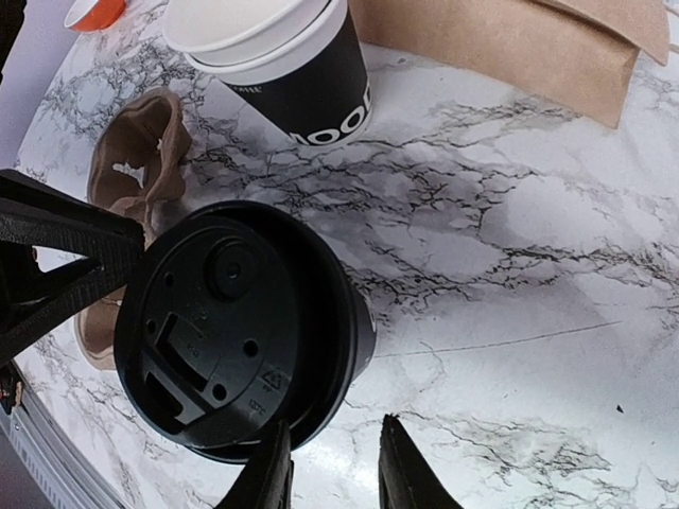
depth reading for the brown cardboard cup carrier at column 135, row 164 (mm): 287
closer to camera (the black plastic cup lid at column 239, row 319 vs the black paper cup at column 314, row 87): black plastic cup lid
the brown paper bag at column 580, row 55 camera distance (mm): 167
